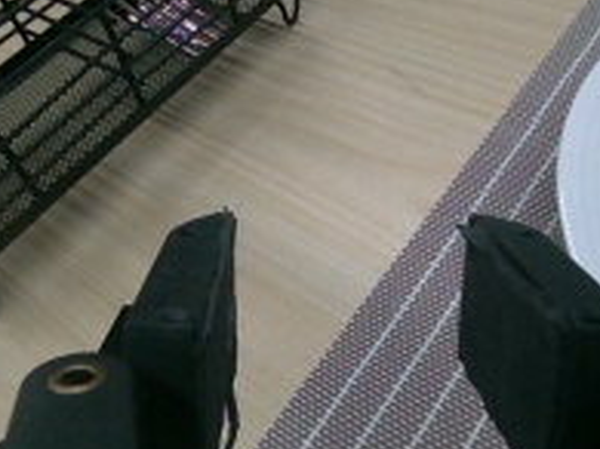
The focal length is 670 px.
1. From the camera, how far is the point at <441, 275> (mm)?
223 millimeters.
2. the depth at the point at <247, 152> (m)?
0.272 meters.
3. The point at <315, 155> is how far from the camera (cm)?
26.4 centimeters.
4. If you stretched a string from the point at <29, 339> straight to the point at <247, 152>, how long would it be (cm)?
10.9 centimeters.
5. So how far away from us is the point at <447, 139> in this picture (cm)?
25.8 centimeters.
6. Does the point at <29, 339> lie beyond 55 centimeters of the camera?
No.
